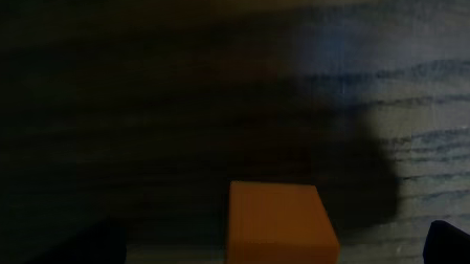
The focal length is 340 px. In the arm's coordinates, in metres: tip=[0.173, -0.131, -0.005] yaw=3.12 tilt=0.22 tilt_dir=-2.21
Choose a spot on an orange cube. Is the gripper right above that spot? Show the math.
Orange cube: pixel (280, 240)
Where the gripper would land: (271, 240)
Error right in the image: about 0.000 m
Error up in the image: about 0.012 m
Image right, in the arm's axes = (cos(yaw), sin(yaw)) = (cos(3.12), sin(3.12)) = (-1.000, 0.022)
Image up, in the arm's axes = (-sin(yaw), cos(yaw)) = (-0.022, -1.000)
Move = error right * image right + error up * image up = 0.000 * (-1.000, 0.022) + 0.012 * (-0.022, -1.000) = (0.000, -0.012) m
Target = tip + move = (0.173, -0.131) + (0.000, -0.012) = (0.173, -0.143) m
Length of the move = sqrt(0.000^2 + (-0.012)^2) = 0.012 m
Lined up (within 0.02 m)? 0.012 < 0.02, so yes
